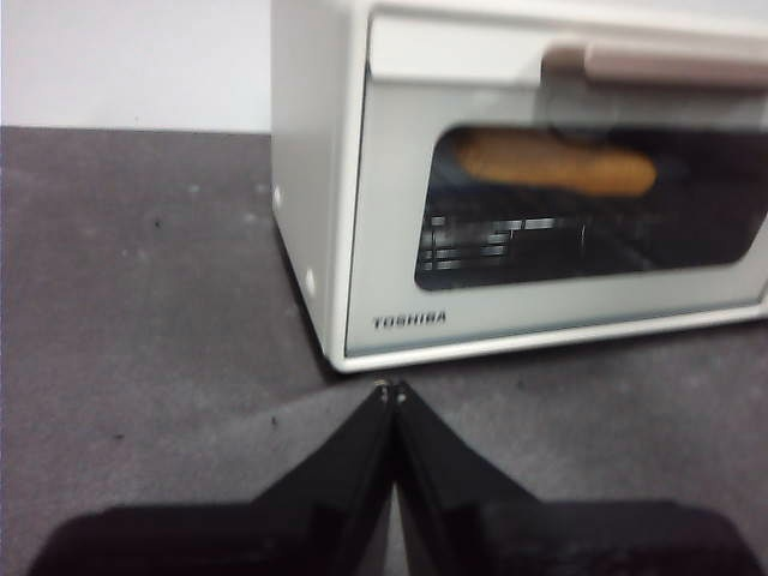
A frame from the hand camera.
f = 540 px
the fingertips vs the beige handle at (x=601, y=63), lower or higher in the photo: lower
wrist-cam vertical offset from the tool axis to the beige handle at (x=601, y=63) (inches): 3 up
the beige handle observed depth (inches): 8
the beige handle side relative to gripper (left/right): right
